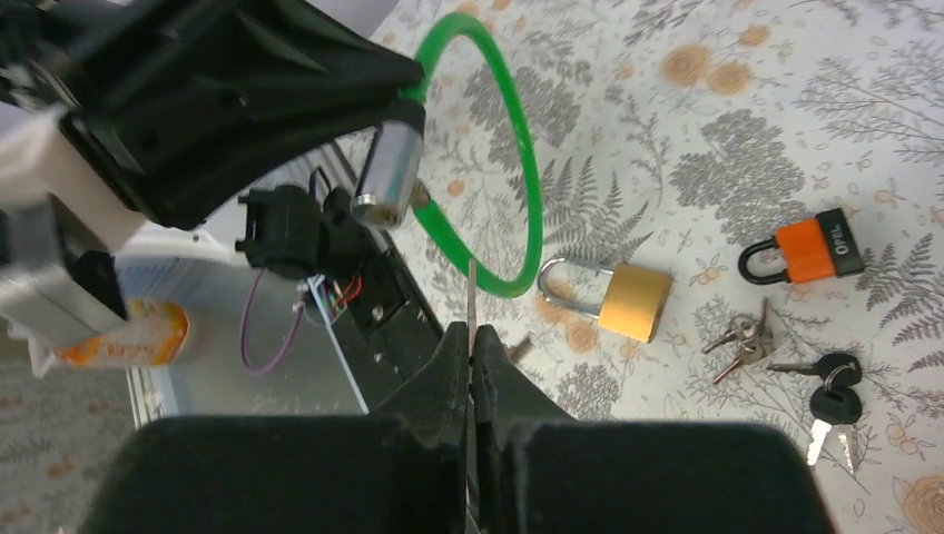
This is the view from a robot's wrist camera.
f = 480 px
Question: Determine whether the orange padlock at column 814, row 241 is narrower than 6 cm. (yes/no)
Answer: Yes

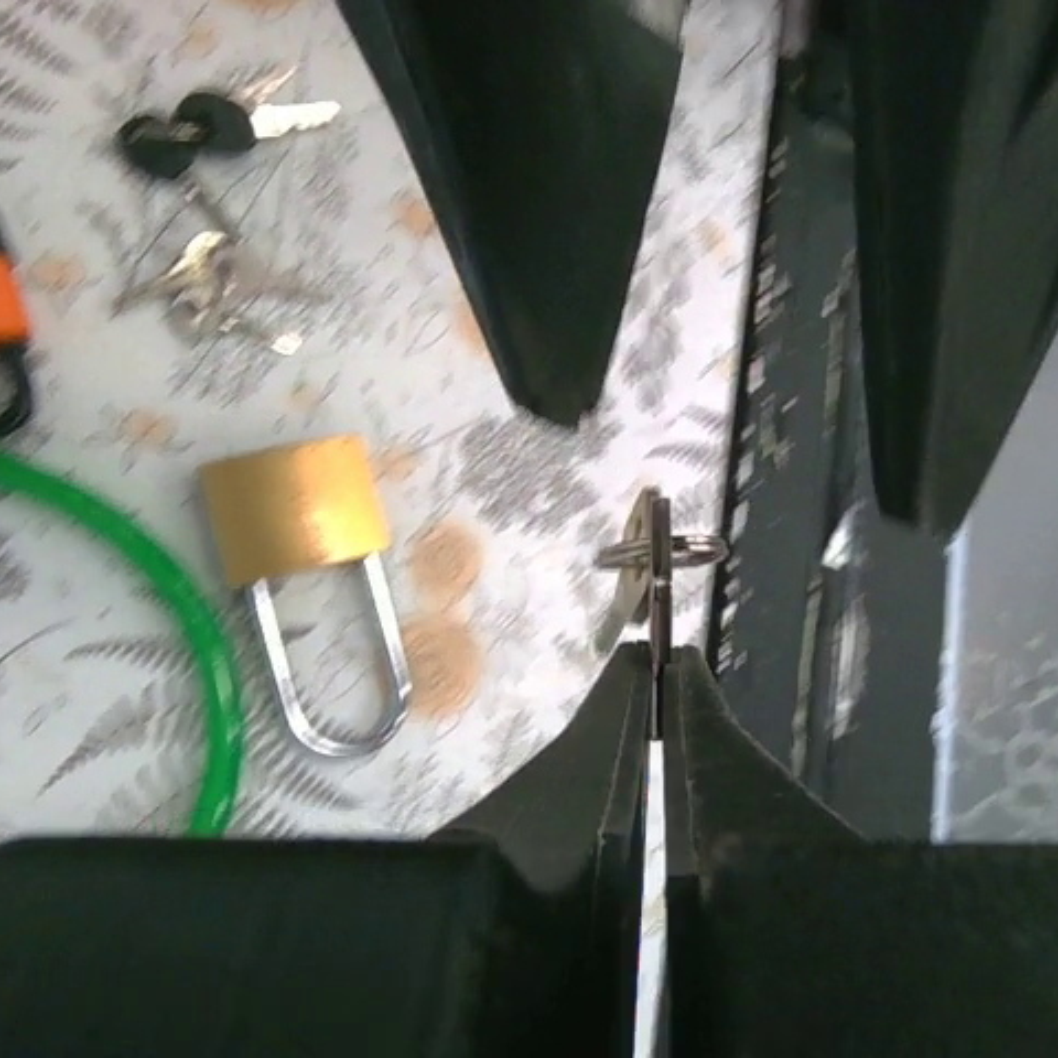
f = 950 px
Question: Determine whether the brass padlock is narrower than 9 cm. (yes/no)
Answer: Yes

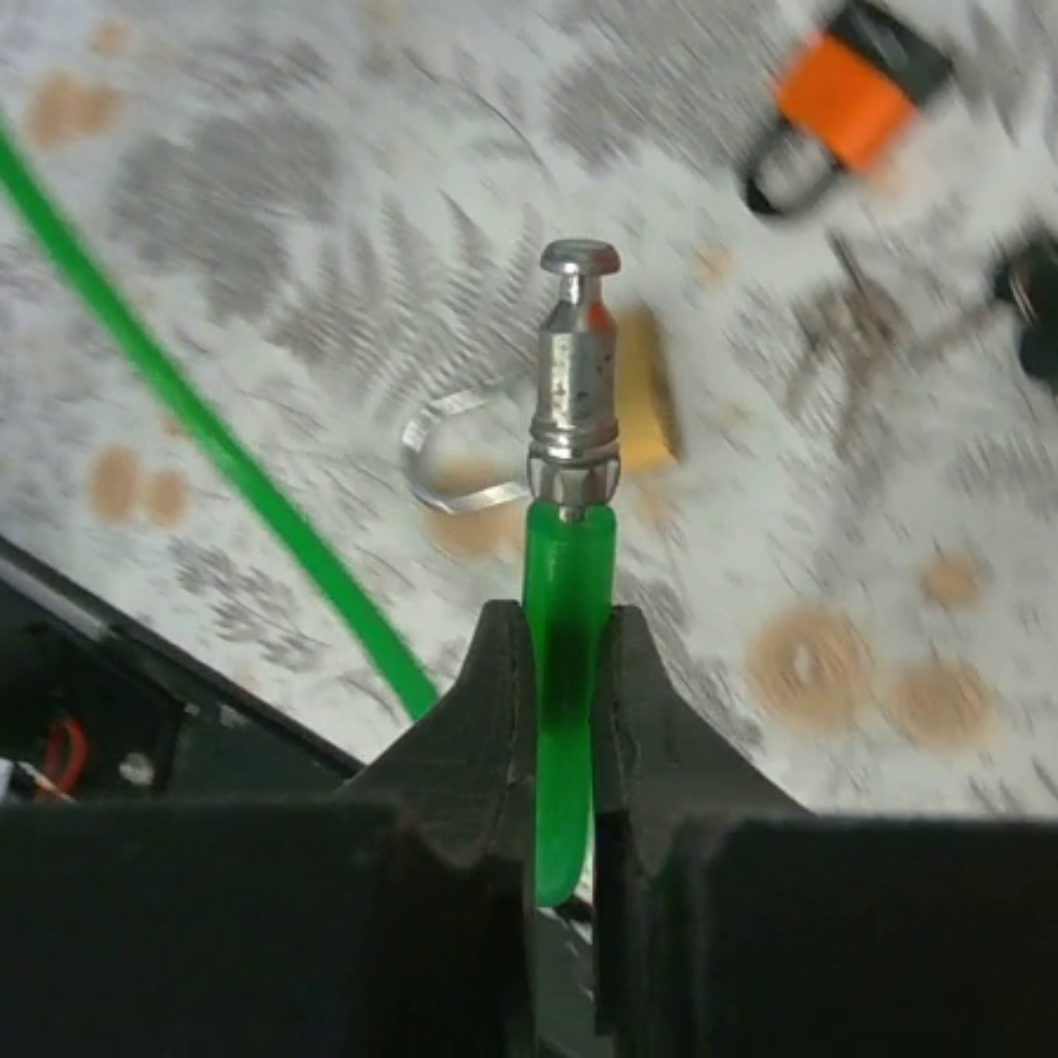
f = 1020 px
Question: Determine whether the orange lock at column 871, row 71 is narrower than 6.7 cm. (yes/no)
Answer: Yes

